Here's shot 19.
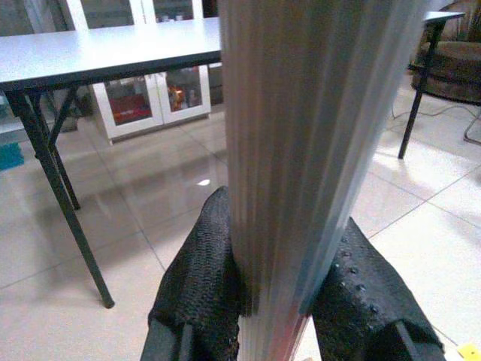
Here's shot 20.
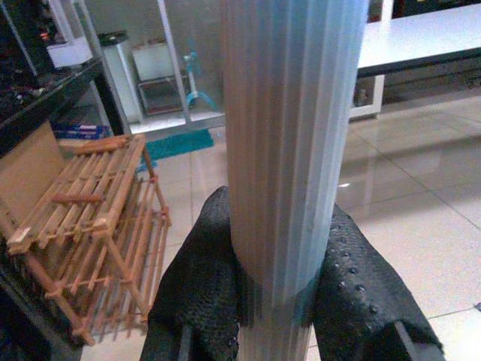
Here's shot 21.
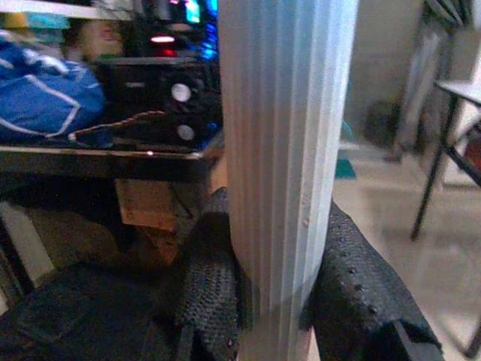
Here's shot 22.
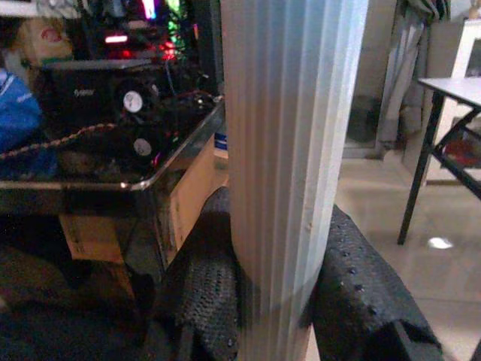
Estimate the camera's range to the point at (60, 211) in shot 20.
About 82.6 centimeters

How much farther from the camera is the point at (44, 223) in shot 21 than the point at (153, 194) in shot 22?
52.4 centimeters

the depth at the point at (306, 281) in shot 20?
About 6.3 centimeters

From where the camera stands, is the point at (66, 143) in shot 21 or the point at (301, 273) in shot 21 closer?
The point at (301, 273) in shot 21

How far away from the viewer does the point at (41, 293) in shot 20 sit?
About 82.4 centimeters

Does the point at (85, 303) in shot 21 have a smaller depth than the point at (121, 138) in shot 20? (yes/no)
Yes

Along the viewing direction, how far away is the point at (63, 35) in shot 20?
About 131.4 centimeters

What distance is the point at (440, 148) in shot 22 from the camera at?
About 103.7 centimeters

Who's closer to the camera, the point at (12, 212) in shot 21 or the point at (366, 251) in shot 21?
The point at (366, 251) in shot 21

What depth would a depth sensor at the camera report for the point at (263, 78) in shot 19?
About 4.8 centimeters

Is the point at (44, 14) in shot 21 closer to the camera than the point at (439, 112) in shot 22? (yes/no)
Yes

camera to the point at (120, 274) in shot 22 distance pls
About 83.3 centimeters

